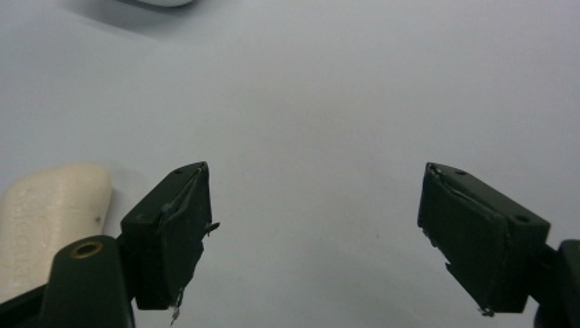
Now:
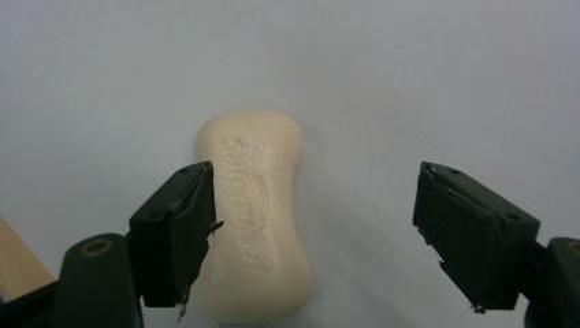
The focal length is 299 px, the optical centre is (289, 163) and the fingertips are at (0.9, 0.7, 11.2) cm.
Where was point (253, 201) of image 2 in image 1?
[34, 240]
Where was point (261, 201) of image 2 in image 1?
[43, 239]
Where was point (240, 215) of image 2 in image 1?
[18, 256]
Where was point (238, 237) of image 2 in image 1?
[11, 277]
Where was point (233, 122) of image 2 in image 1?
[30, 177]
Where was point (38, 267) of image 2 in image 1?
out of view
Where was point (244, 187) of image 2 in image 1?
[27, 229]
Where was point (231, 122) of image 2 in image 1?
[29, 177]
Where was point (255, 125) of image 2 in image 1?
[51, 174]
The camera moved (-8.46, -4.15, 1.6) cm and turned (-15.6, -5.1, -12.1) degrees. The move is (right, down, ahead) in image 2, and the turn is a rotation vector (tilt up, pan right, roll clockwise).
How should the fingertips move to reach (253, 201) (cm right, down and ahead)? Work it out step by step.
Match in image 1: (34, 240)
Lens distortion: small
Corrected for the turn = (34, 240) rotated by (15.6, 5.1, 12.1) degrees = (77, 107)
Parallax in x = 77 - 253 = -176 px
Pixels from centre = 77 - 289 = -212 px
Depth = (focal length · move right - pixels from centre · move ahead) / parallax = (299 · (-8.46) - (-212) · 1.6) / (-176) = (-2529.54 - (-339.2)) / (-176) = -2190.34 / (-176) = 12.4 cm
Right of the camera = (x - centre x) · depth / focal length = (253 - 289) · 12.4 / 299 = -1.5 cm
Down from the camera = (y - centre y) · depth / focal length = (201 - 163) · 12.4 / 299 = 1.6 cm
From the fingertips = (right, down, depth) - fingertips = (-1.5, 1.6, 12.4) - (0.9, 0.7, 11.2) = (-2.4, 0.9, 1.2) cm
Between the fingers? maybe
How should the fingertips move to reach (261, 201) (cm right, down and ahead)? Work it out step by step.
Match in image 1: (43, 239)
Lens distortion: small
Corrected for the turn = (43, 239) rotated by (15.6, 5.1, 12.1) degrees = (85, 108)
Parallax in x = 85 - 261 = -176 px
Pixels from centre = 85 - 289 = -204 px
Depth = (focal length · move right - pixels from centre · move ahead) / parallax = (299 · (-8.46) - (-204) · 1.6) / (-176) = (-2529.54 - (-326.4)) / (-176) = -2203.14 / (-176) = 12.5 cm
Right of the camera = (x - centre x) · depth / focal length = (261 - 289) · 12.5 / 299 = -1.2 cm
Down from the camera = (y - centre y) · depth / focal length = (201 - 163) · 12.5 / 299 = 1.6 cm
From the fingertips = (right, down, depth) - fingertips = (-1.2, 1.6, 12.5) - (0.9, 0.7, 11.2) = (-2.1, 0.9, 1.3) cm
Between the fingers? maybe
